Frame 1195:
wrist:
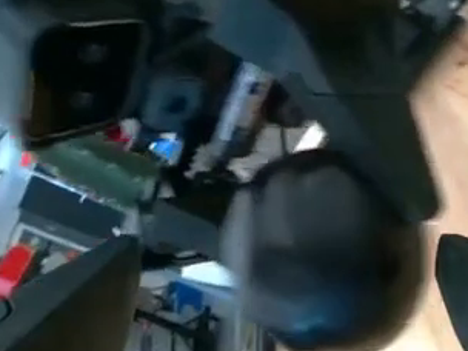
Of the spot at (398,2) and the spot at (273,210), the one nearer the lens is the spot at (273,210).
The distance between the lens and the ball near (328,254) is 11.7 cm.
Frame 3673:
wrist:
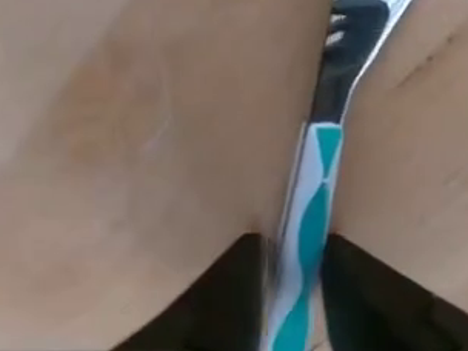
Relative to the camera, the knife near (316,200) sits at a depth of 10.3 cm.
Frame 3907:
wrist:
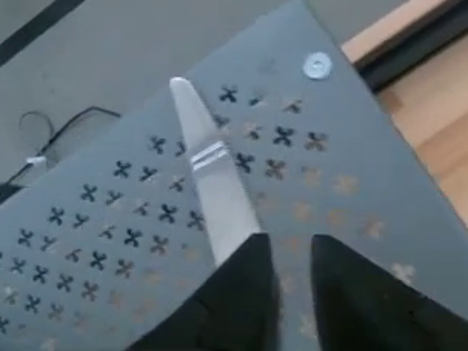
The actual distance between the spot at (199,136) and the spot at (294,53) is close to 4.3 cm.
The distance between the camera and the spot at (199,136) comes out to 17.2 cm.
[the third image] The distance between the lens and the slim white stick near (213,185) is 16.7 cm.
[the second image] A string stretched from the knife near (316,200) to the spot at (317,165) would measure 0.8 cm.
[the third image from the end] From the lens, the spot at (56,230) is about 536.9 cm away.
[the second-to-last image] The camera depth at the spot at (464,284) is 11.6 cm.
